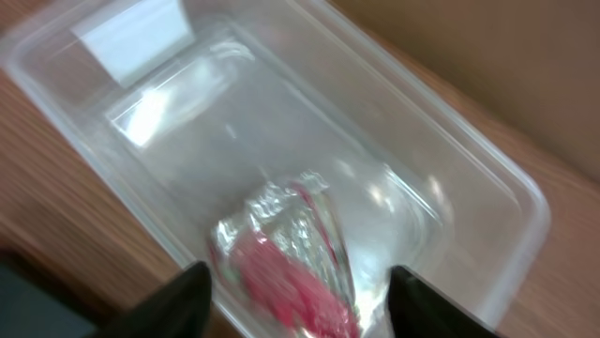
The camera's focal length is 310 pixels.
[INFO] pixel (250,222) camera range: 9.8 inches.
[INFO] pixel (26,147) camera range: 10.6 inches.
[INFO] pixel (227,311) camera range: 9.6 inches.
